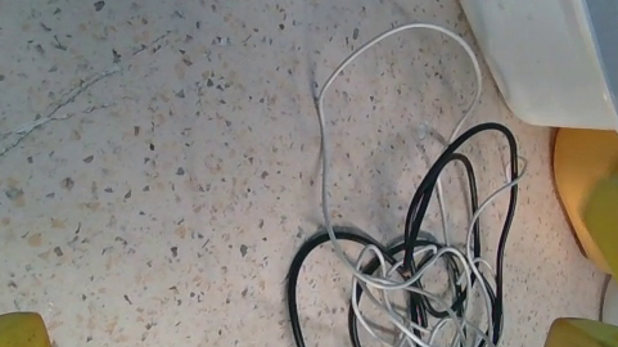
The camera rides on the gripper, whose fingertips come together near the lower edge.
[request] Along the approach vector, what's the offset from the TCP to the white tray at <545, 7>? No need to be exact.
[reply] 17 centimeters
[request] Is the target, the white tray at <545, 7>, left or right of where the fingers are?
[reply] right
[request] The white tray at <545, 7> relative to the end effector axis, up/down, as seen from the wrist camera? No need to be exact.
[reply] up by 3 centimeters
